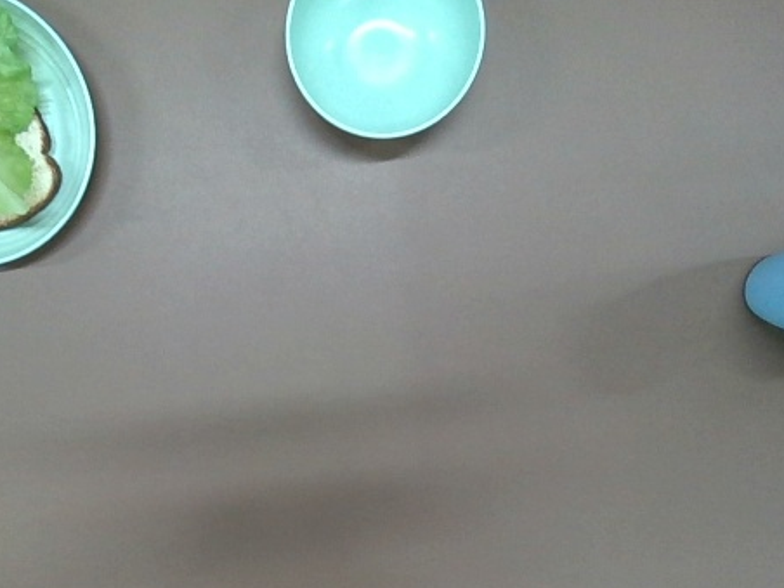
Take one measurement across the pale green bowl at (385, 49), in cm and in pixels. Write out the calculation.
Real size: about 13.4 cm
Opposite edges: (287, 55), (483, 55)
Apparent size = 483 - 287 = 196 px
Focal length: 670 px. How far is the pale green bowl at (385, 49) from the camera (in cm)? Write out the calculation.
Depth = focal length * real size / apparent size = 670 * 13.4 / 196 = 45.8 cm
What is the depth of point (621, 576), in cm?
58.4
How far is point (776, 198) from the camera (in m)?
0.527
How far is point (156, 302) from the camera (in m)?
0.535
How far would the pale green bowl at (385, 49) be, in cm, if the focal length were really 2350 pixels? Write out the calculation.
Depth = focal length * real size / apparent size = 2350 * 13.4 / 196 = 160.7 cm
